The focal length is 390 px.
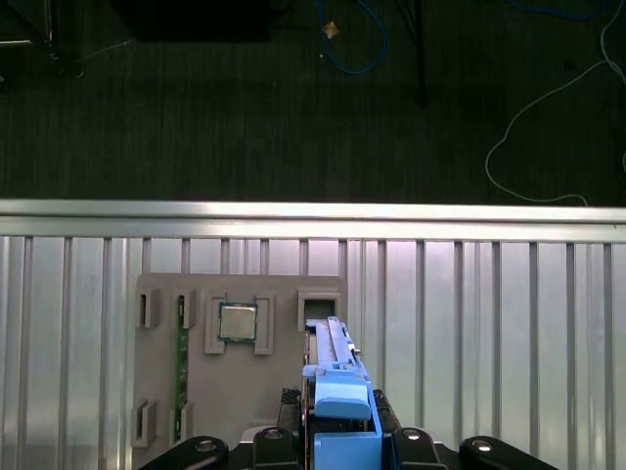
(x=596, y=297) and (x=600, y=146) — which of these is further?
(x=600, y=146)

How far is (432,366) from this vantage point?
391 mm

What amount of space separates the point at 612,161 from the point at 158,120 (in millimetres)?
1472

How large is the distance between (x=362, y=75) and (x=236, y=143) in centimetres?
45.7

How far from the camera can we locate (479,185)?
1232 millimetres

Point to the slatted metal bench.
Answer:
(488,322)

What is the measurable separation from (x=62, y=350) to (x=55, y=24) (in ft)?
4.03

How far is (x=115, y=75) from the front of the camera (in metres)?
1.21

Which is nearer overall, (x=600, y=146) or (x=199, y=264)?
(x=199, y=264)

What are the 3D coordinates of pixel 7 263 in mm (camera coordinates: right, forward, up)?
(-307, 383, -25)

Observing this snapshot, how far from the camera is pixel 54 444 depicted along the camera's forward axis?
37.8cm

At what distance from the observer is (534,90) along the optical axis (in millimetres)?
1257

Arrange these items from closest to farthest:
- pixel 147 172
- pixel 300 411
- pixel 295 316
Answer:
pixel 300 411
pixel 295 316
pixel 147 172

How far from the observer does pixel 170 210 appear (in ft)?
1.28

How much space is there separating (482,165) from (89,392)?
1.21 metres

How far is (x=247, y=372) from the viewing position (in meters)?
0.38

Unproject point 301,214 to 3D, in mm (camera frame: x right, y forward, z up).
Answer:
(-12, 394, 25)

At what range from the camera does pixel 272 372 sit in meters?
0.38
